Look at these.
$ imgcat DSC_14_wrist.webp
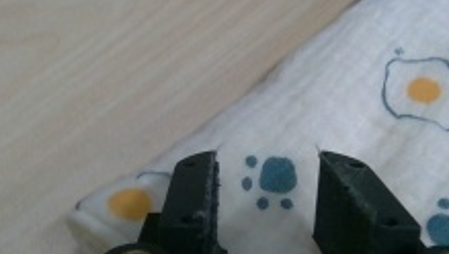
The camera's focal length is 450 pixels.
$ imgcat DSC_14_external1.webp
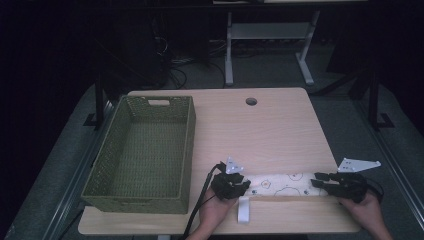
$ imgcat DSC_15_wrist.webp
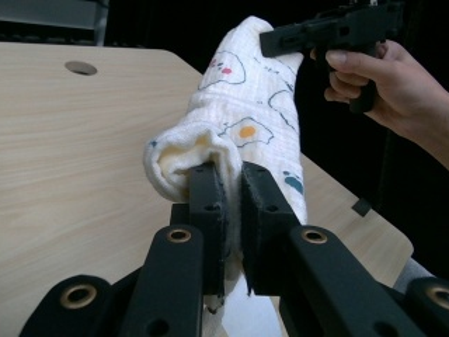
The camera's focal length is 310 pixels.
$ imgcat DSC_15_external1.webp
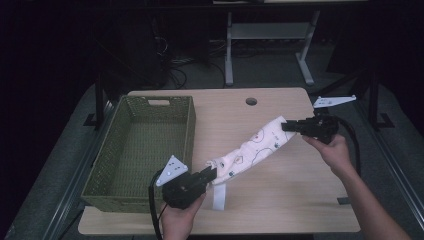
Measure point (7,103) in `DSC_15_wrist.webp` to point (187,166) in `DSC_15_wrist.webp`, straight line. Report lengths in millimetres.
352
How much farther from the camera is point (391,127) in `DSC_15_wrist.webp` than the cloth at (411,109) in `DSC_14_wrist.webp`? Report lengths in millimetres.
218
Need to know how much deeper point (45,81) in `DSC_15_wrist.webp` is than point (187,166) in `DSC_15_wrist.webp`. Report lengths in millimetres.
303
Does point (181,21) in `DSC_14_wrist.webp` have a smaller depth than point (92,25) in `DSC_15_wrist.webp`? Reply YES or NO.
YES.
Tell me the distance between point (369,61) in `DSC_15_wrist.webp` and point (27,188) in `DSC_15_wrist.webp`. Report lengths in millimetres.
341
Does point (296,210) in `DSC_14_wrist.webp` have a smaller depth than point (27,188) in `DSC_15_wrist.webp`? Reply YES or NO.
YES.
